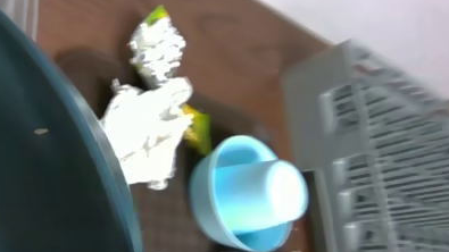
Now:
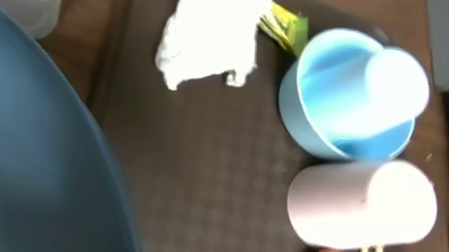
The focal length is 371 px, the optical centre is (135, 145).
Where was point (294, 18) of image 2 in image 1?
[198, 115]
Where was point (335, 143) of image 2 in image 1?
[236, 234]
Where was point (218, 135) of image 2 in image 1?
[142, 235]
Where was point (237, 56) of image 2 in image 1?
[160, 163]
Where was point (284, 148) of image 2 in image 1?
[195, 239]
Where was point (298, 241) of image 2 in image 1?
out of view
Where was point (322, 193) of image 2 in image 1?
out of view
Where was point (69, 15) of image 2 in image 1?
out of view
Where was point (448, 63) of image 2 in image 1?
[301, 151]
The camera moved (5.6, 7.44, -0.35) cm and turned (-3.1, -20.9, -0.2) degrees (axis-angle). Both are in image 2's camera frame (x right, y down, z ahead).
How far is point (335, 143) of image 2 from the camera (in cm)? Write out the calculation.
Match in image 1: (236, 234)
Lens distortion: small
With the camera's turn undone = (236, 234) rotated by (3.1, 20.9, 0.2) degrees = (403, 228)
Shift in y = 228 - 143 = 85 px
Pixels from centre = 228 - 145 = 83 px
Depth = (focal length * move down - pixels from centre * move ahead) / shift = (371 * 7.44 - 83 * (-0.35)) / 85 = (2760.24 - (-29.05)) / 85 = 2789.29 / 85 = 32.8 cm
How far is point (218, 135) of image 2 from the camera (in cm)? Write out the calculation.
Match in image 1: (142, 235)
Lens distortion: small
With the camera's turn undone = (142, 235) rotated by (3.1, 20.9, 0.2) degrees = (283, 220)
Shift in y = 220 - 135 = 85 px
Pixels from centre = 220 - 145 = 75 px
Depth = (focal length * move down - pixels from centre * move ahead) / shift = (371 * 7.44 - 75 * (-0.35)) / 85 = (2760.24 - (-26.25)) / 85 = 2786.49 / 85 = 32.8 cm
